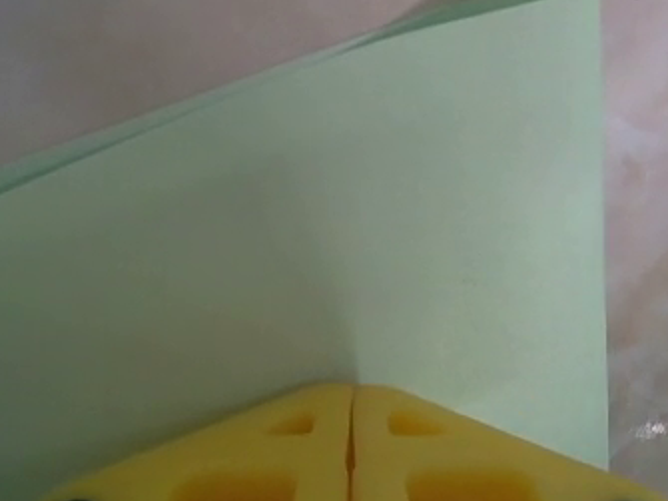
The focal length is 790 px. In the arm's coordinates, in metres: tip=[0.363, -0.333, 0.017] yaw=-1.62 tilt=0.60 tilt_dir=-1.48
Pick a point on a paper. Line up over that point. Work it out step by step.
Paper: pixel (373, 212)
Going straight down, the gripper lands at: (348, 416)
Gap right in the picture ≈ 0.004 m
Gap up in the picture ≈ 0.027 m
Picture right, in the arm's axes = (cos(yaw), sin(yaw)) = (cos(-1.62), sin(-1.62)) = (-0.049, -0.999)
Picture up, in the arm's axes = (-sin(yaw), cos(yaw)) = (0.999, -0.049)
Move = gap right · picture right + gap up · picture up = 0.004 · (-0.049, -0.999) + 0.027 · (0.999, -0.049) = (0.027, -0.005) m
Target = tip + move = (0.363, -0.333) + (0.027, -0.005) = (0.390, -0.338) m
Length of the move = √(0.027² + (-0.005)²) = 0.027 m
Lined up before the move (within 0.02 m)? 0.027 ≥ 0.02, so no
